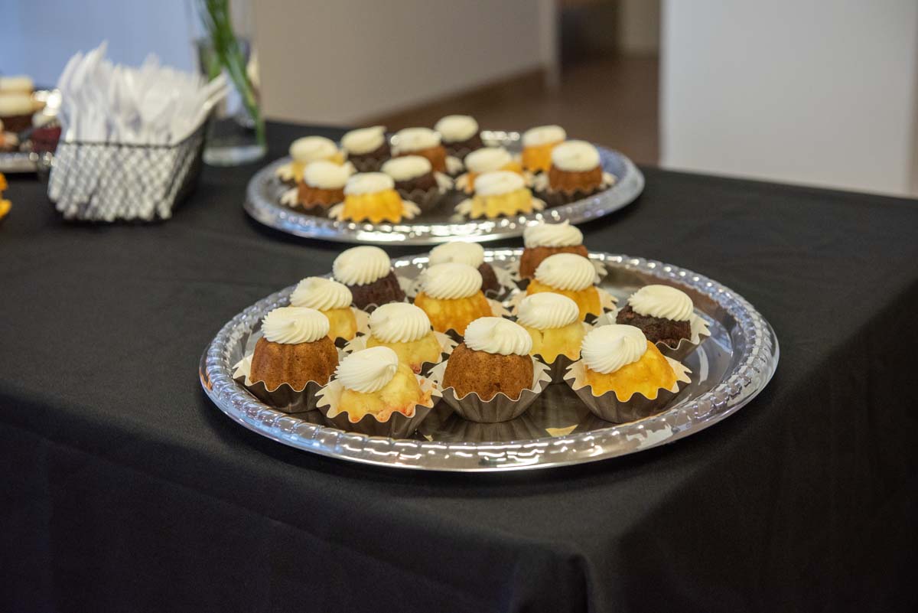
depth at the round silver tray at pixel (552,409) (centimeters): 111.9
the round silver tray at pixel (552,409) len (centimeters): 37.7
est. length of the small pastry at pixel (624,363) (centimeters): 6.9
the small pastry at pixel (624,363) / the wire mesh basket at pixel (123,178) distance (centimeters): 69.3
